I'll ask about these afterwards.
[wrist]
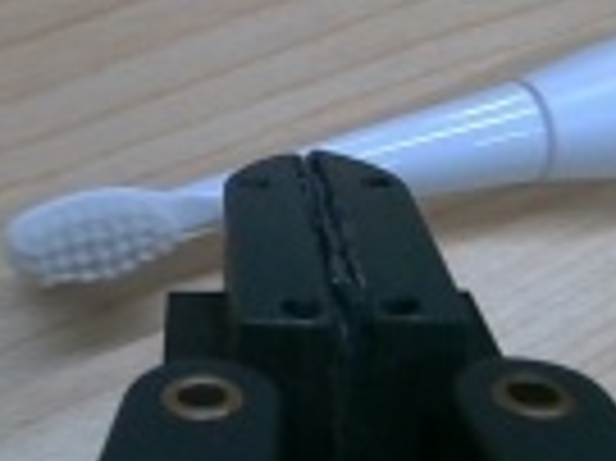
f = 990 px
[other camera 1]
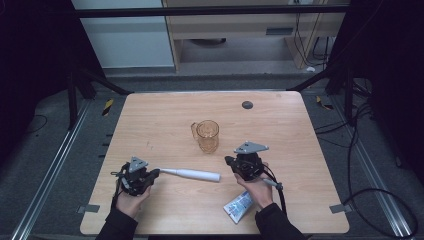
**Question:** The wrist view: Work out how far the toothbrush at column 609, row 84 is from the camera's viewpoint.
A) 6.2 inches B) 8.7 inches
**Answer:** A) 6.2 inches

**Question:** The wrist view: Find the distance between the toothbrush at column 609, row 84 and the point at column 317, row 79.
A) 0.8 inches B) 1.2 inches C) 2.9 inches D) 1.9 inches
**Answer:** D) 1.9 inches

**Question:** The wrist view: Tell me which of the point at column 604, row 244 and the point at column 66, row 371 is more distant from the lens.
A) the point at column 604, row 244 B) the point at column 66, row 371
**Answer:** A) the point at column 604, row 244

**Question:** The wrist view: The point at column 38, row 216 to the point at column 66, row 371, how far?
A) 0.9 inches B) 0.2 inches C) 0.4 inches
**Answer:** A) 0.9 inches

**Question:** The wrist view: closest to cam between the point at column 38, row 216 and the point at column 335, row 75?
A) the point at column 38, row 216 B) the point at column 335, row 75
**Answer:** A) the point at column 38, row 216

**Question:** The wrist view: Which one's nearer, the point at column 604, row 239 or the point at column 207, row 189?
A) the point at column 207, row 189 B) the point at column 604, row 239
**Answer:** A) the point at column 207, row 189

